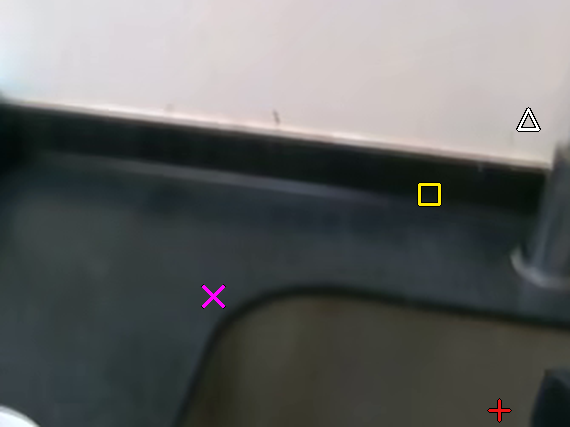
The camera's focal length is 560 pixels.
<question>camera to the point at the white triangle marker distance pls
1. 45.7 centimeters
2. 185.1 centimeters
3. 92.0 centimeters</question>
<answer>1.</answer>
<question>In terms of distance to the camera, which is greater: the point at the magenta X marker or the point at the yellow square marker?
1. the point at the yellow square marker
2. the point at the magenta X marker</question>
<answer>1.</answer>
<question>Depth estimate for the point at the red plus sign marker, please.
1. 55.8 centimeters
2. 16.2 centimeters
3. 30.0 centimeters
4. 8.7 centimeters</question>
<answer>3.</answer>
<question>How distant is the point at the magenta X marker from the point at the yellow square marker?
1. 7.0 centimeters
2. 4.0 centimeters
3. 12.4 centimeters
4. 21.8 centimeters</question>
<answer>4.</answer>
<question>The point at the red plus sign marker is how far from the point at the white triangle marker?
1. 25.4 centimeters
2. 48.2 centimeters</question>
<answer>1.</answer>
